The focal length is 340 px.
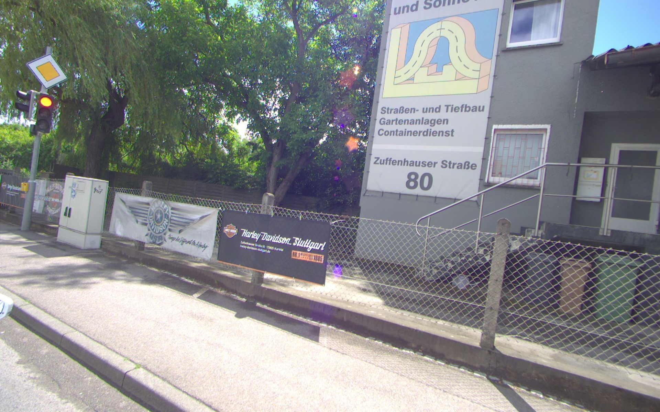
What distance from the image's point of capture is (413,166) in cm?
925

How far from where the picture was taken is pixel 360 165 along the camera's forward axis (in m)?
16.5

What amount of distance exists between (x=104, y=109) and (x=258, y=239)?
60.1 ft

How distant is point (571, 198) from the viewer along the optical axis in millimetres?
7440

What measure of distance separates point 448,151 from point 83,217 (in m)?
8.36

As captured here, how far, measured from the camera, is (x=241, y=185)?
1751 centimetres

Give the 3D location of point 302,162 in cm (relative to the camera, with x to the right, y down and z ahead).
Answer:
(-142, -248, 1647)

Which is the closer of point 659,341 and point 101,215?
point 659,341

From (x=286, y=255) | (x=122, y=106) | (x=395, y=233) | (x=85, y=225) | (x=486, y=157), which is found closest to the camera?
(x=286, y=255)

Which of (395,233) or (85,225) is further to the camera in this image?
(395,233)

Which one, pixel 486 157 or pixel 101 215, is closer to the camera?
pixel 101 215

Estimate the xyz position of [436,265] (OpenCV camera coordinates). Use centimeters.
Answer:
(222, 102, 719)

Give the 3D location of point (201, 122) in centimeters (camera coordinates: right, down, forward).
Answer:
(-833, -576, 2179)

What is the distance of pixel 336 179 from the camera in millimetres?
17545

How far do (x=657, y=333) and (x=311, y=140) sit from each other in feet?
37.7

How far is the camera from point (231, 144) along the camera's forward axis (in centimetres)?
2298

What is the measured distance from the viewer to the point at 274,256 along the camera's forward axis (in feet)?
15.6

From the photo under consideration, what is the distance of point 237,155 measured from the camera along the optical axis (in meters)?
21.3

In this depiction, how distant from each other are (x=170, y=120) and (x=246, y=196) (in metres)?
5.06

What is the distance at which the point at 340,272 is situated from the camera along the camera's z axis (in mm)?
7310

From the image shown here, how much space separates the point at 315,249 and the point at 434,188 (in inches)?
215

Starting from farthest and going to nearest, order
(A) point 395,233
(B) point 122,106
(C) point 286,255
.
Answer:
(B) point 122,106 > (A) point 395,233 > (C) point 286,255

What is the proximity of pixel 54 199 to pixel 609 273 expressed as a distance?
1165 centimetres
